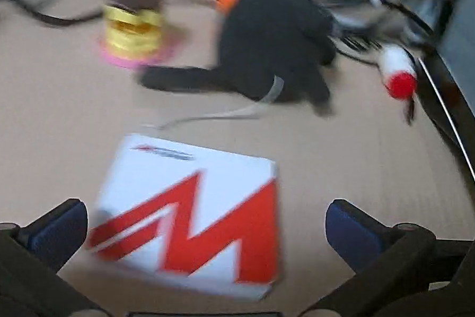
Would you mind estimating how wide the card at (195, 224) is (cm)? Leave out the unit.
8.4
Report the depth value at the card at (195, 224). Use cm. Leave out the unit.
16.8
